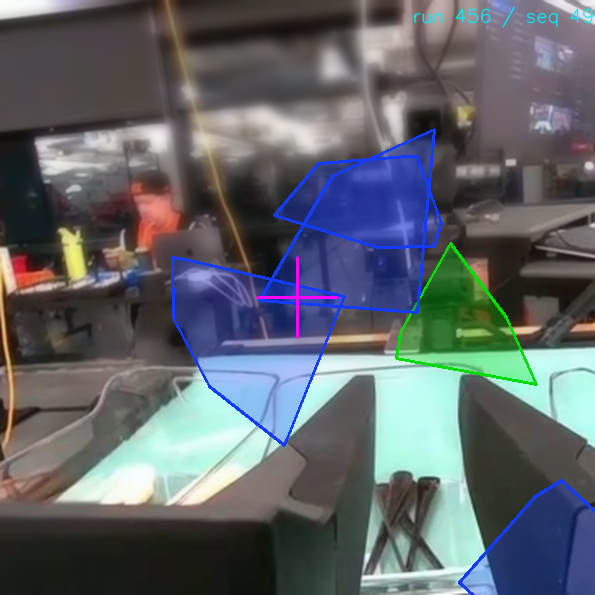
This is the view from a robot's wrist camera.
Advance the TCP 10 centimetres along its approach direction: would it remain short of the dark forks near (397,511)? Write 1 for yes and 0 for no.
1

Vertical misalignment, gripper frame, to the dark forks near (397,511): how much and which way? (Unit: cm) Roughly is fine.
down 24 centimetres

